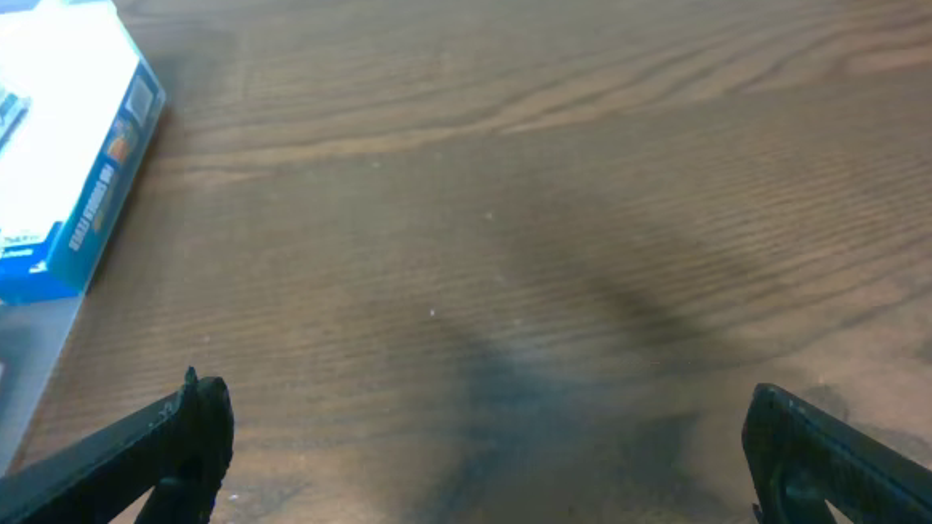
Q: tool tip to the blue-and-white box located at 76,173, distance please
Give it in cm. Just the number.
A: 29.6
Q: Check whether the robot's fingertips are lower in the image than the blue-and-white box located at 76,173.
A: yes
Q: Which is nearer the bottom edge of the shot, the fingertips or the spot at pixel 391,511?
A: the spot at pixel 391,511
